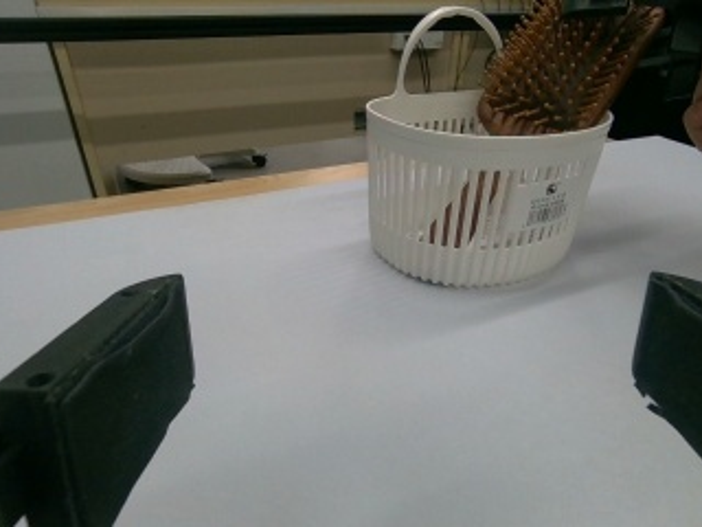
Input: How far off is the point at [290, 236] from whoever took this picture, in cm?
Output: 36.8
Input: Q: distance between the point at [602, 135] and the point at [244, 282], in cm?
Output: 23.8
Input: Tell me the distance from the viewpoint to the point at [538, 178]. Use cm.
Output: 26.6
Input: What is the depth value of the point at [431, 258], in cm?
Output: 29.9
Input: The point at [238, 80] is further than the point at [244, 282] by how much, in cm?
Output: 104.6
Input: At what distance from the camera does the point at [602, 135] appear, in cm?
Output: 27.7
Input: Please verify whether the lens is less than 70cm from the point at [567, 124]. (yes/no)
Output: Yes
